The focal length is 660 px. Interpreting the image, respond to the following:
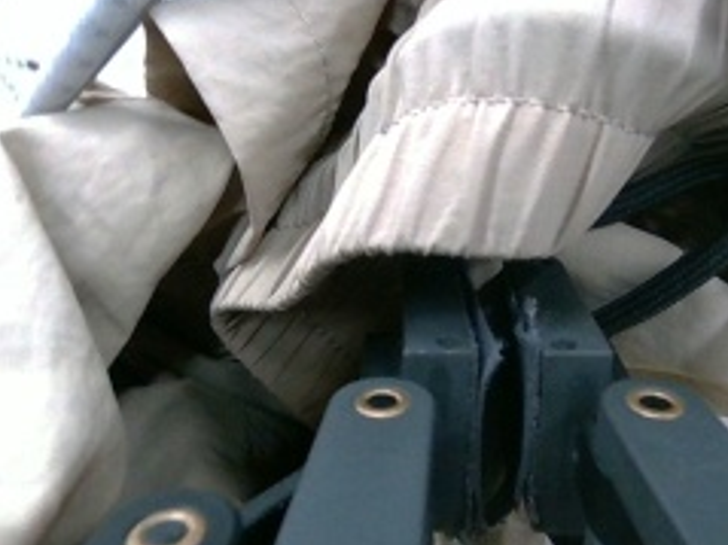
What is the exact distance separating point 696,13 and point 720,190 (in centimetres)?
3.5

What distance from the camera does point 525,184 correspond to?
7.8cm

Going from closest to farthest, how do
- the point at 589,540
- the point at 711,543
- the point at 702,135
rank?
1. the point at 711,543
2. the point at 589,540
3. the point at 702,135

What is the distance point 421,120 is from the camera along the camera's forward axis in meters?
0.08

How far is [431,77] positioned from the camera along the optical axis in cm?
8.2

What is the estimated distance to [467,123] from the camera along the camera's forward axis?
0.258 ft

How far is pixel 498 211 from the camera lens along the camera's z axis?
0.08m

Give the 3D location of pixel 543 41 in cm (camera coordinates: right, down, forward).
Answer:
(2.1, -2.7, 7.5)

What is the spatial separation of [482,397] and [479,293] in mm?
19

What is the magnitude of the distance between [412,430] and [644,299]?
0.05m

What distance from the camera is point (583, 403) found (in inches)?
2.92

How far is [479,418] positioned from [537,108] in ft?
0.12

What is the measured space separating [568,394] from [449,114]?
0.04 metres

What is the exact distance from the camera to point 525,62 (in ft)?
0.25

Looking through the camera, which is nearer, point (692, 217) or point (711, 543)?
point (711, 543)

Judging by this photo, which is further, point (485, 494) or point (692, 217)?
point (692, 217)

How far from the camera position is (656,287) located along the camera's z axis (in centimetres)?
9.3

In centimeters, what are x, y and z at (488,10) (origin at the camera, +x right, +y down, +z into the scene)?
(1.5, -3.1, 7.7)

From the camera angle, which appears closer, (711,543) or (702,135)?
(711,543)

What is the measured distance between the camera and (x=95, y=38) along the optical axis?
99 mm

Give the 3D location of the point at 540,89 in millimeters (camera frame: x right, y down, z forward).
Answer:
(21, -22, 77)

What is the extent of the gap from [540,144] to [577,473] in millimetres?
39

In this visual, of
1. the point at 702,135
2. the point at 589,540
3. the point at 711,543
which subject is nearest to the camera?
the point at 711,543
